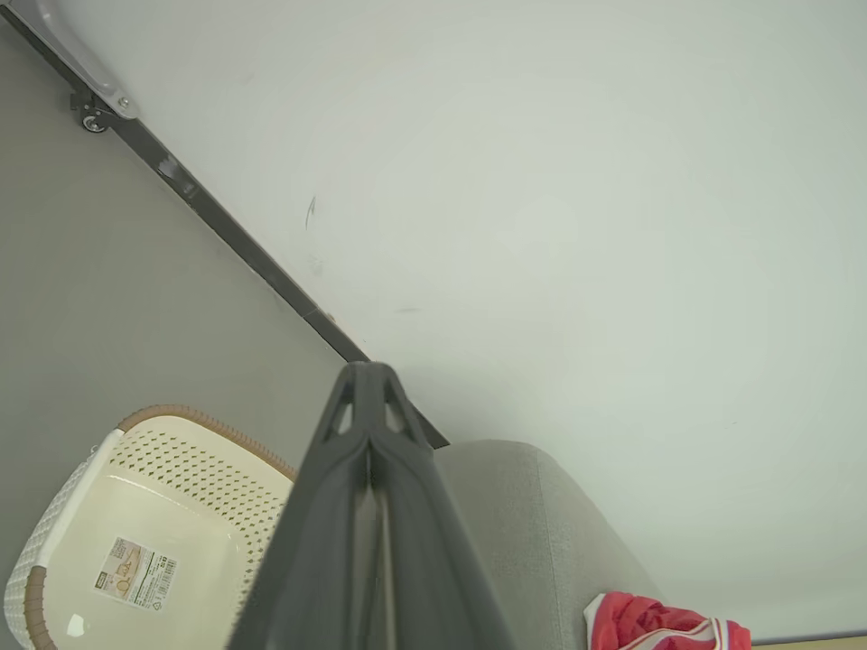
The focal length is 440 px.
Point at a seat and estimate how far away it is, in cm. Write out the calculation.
Location: (521, 515)
Opposite edges: (467, 442), (583, 613)
Size in pixels = √((583 − 467)² + (613 − 442)²) = 207 px
Real size ≈ 29.6 cm
Distance from the camera = focal length × real size / size in pixels = 440 × 29.6 / 207 = 62.9 cm
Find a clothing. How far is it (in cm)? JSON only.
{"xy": [655, 626], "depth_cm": 54.0}
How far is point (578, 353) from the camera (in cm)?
89.2
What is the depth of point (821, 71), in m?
0.534
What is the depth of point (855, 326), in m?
0.740
